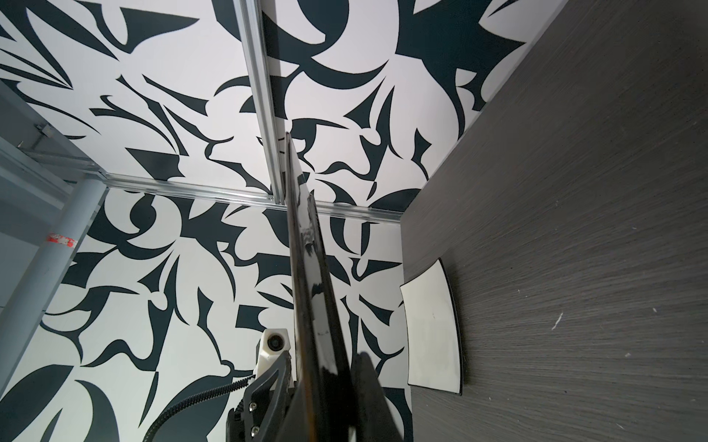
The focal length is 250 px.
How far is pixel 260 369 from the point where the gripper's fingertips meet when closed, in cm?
24.8

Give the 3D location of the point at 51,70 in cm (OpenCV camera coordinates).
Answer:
(-54.1, -27.4, 46.6)

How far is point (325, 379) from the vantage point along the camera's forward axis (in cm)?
6.2

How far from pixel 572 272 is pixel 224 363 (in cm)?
71.3

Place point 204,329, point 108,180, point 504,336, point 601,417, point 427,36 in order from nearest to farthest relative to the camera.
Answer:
point 601,417 → point 504,336 → point 427,36 → point 204,329 → point 108,180

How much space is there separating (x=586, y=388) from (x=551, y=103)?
0.970 feet

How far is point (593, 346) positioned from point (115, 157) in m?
1.014

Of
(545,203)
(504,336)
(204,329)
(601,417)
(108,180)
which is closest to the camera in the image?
(601,417)

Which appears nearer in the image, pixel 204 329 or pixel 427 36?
pixel 427 36

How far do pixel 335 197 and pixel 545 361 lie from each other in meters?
0.618

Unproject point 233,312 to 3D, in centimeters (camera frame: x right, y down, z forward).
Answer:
(-28.7, 22.8, 68.2)

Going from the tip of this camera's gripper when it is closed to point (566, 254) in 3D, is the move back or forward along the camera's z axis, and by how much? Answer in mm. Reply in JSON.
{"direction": "forward", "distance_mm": 175}

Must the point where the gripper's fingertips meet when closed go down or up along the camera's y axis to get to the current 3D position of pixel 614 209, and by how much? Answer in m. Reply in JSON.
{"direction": "up", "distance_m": 0.063}

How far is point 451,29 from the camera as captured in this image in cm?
37.2

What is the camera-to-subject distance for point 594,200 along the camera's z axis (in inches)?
9.71

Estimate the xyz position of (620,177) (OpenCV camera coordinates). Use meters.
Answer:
(0.259, -0.040, 0.227)

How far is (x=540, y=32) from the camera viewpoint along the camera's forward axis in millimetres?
348

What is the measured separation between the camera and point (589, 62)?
26.5cm

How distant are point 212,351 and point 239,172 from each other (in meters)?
0.455

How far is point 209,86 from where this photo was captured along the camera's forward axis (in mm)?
480

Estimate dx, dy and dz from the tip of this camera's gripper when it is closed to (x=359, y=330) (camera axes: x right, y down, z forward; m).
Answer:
(0.061, 0.235, 0.617)

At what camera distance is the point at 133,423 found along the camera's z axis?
56.1 centimetres

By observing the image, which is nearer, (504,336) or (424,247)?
(504,336)

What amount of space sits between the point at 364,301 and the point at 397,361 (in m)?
0.176

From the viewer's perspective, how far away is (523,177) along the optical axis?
1.098 ft

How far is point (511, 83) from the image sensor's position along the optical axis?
37.5 cm

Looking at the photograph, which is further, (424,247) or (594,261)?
(424,247)
